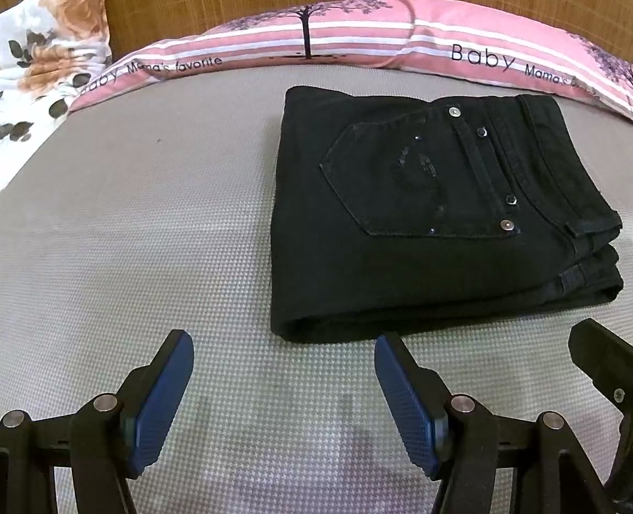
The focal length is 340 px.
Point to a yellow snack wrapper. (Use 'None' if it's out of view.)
None
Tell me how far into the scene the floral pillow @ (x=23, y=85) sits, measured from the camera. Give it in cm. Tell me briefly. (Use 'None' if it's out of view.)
Roughly 41 centimetres.
